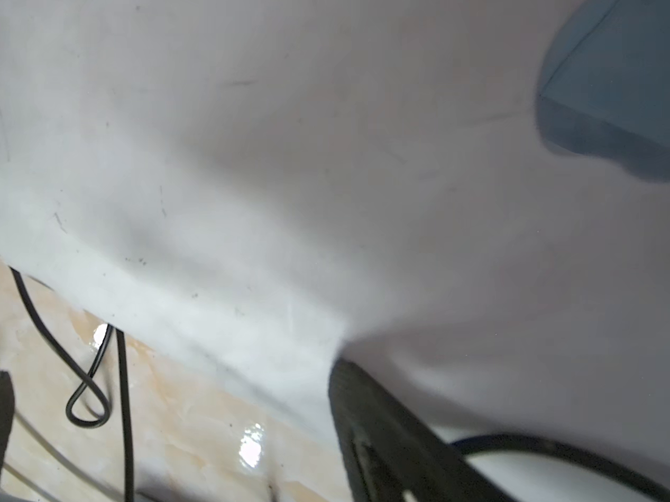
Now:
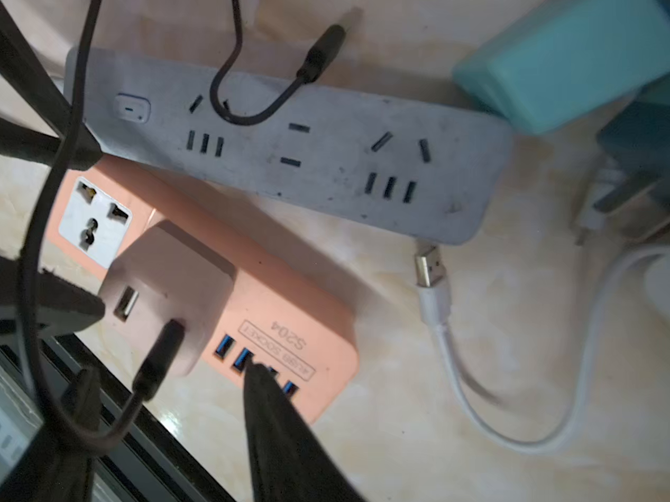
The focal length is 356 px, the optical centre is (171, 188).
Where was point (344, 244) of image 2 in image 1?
out of view
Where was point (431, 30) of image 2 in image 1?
out of view
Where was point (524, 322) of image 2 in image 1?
out of view
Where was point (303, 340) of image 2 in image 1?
out of view
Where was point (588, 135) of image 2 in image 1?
out of view
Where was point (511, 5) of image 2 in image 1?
out of view
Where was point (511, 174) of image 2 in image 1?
out of view
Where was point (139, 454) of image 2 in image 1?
out of view
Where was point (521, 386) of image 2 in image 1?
out of view
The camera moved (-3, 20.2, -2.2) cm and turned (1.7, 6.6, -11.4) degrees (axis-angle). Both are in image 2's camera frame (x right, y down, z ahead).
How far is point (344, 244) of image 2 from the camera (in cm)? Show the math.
Same point in image 1: out of view, so can't triangulate
Estimated depth ≈ 16.4 cm
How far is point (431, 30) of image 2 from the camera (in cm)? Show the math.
Same point in image 1: out of view, so can't triangulate
Estimated depth ≈ 13.8 cm
